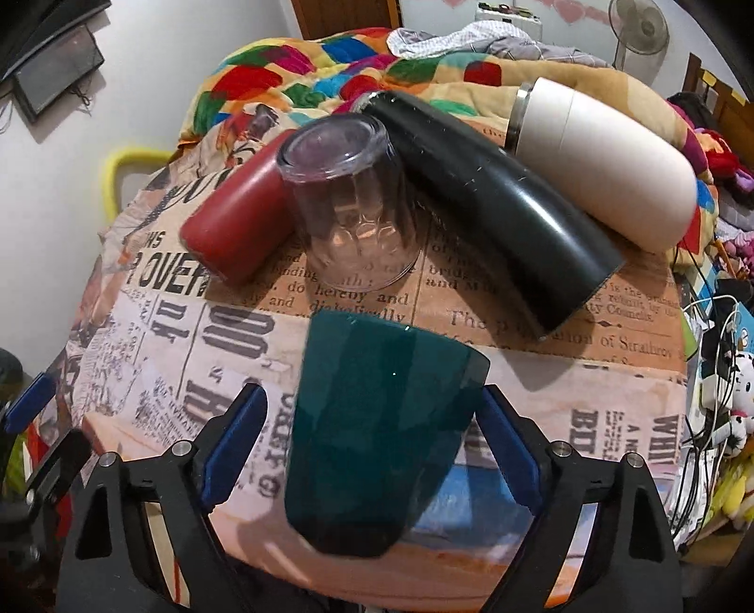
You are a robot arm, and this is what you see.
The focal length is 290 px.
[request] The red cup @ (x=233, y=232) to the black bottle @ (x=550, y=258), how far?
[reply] Approximately 16.3 cm
